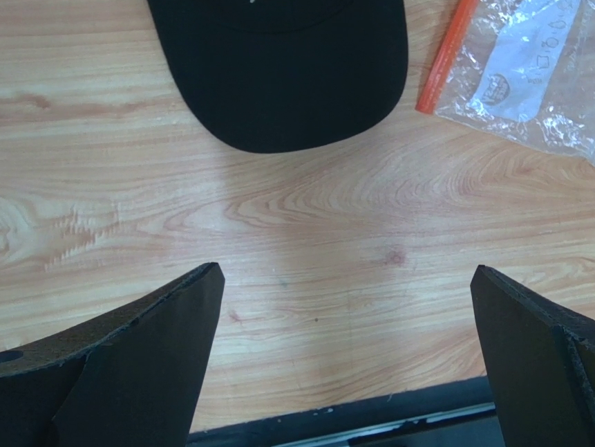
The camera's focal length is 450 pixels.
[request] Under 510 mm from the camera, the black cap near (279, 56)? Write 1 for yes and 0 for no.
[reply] 1
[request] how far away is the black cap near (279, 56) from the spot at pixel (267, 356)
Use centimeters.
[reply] It's about 22.0 cm.
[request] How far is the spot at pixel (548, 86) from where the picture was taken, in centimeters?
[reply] Its depth is about 33.5 cm.
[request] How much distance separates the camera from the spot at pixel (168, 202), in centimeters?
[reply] 33.3 cm.
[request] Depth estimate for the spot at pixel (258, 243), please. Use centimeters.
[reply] Its depth is about 34.1 cm.
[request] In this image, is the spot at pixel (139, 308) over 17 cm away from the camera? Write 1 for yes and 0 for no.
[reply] 0
